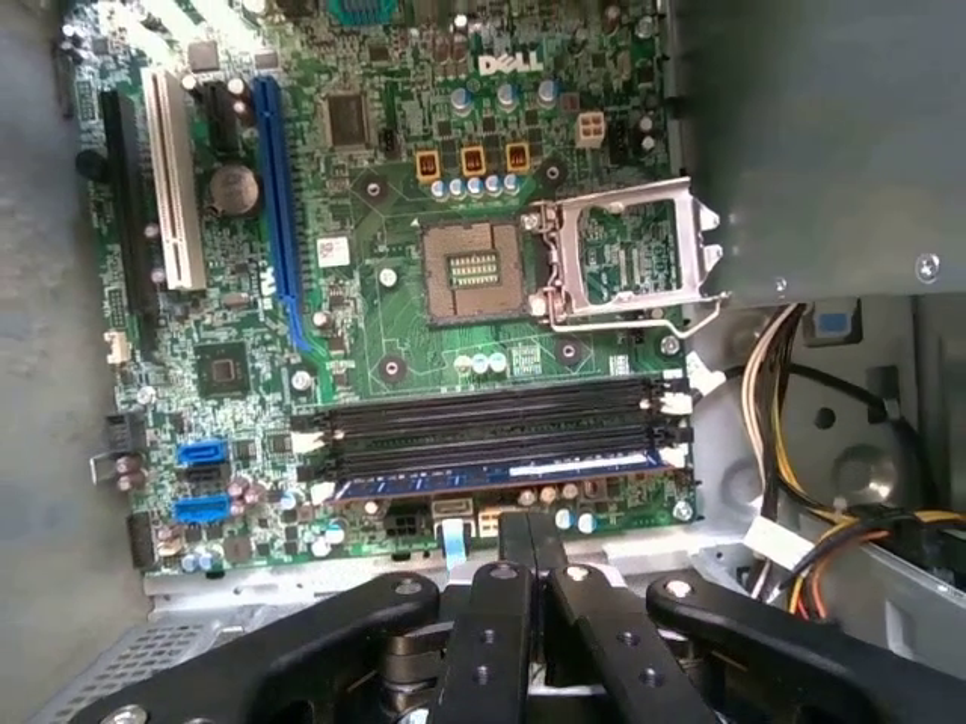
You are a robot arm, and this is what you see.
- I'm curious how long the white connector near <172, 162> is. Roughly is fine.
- 9 cm
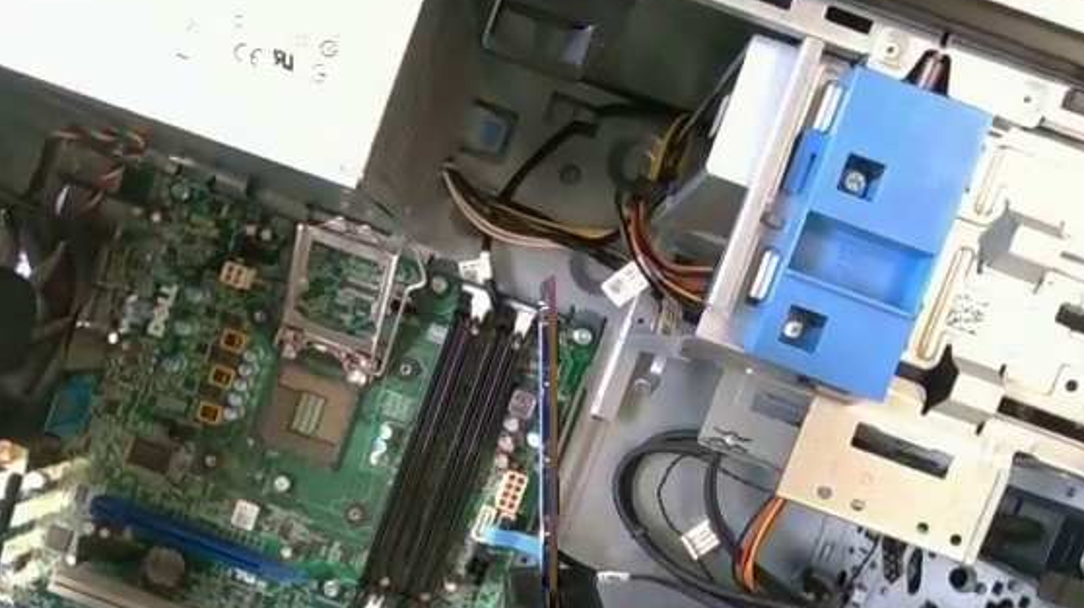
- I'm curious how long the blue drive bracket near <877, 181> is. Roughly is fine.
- 8 cm
